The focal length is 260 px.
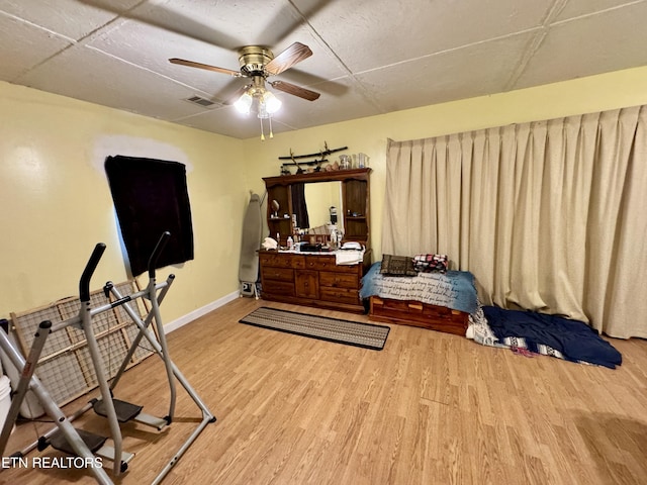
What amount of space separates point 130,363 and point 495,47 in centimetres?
394

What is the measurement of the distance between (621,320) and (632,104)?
6.47 ft

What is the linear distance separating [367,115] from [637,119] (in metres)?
2.46

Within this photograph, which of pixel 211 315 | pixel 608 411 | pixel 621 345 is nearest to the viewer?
pixel 608 411

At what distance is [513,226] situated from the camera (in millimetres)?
2809

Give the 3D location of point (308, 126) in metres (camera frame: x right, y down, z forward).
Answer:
(-0.20, -1.62, 3.58)

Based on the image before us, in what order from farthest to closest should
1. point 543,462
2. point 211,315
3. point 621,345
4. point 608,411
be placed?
point 211,315, point 621,345, point 608,411, point 543,462

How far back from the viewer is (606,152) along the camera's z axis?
2.34m

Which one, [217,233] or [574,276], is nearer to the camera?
[574,276]

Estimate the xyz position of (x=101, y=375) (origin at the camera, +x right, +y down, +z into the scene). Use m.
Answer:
(-1.06, 0.64, 1.23)

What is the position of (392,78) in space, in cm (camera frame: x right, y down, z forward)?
(59, -141, 220)

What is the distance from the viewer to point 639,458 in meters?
1.41

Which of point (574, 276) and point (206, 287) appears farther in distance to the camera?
point (206, 287)

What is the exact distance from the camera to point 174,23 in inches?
54.7

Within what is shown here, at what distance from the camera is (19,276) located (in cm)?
198

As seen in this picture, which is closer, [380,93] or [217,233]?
[380,93]

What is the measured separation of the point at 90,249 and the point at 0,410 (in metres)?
1.26

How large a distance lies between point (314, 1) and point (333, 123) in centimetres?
225

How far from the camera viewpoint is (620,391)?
72.6 inches

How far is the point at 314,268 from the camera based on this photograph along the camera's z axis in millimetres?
3369

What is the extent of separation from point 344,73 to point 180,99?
1.53 metres

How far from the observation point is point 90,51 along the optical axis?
1587mm

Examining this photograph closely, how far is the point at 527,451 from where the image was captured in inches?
57.7
